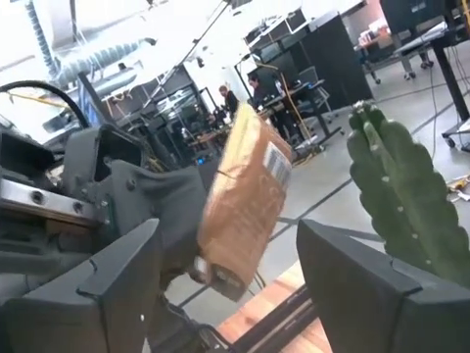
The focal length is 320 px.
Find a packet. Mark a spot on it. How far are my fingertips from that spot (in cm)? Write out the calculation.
Where the fingertips would meet: at (233, 232), depth ≈ 10.9 cm
Packet: at (246, 191), depth ≈ 13.1 cm
Forward = object depth − fingertip depth = 13.1 − 10.9 = 2.2 cm
Right of the fingertips ≈ 0.7 cm
Down from the fingertips ≈ -1.3 cm
Distance = √(forward² + right² + down²) = √(2.2² + 0.7² + (-1.3)²) = 2.6 cm
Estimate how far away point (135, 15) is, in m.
4.396
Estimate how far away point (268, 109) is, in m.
5.093
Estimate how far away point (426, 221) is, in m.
0.287
